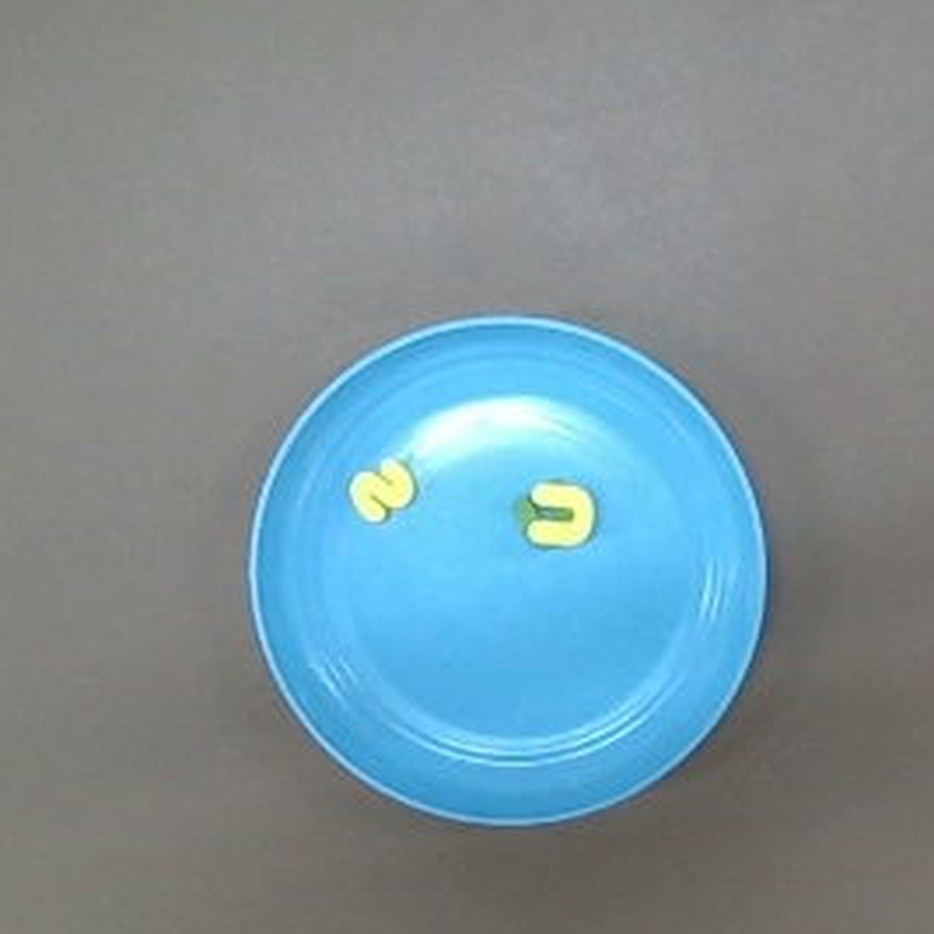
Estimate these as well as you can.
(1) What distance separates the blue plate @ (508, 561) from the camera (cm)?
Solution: About 53.8 cm.
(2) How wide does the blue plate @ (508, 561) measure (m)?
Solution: About 0.197 m.
